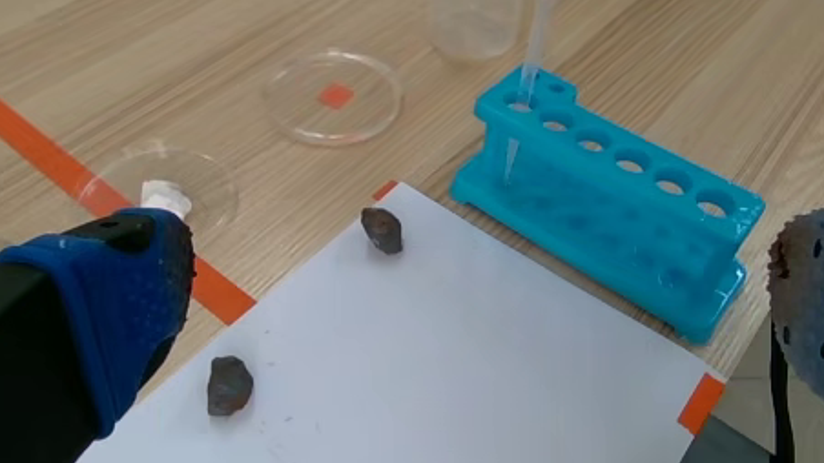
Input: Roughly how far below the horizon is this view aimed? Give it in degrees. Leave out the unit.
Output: 49
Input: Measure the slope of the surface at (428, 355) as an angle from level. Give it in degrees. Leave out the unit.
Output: 1
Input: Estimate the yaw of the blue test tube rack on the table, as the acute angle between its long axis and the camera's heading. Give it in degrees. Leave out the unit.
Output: 55
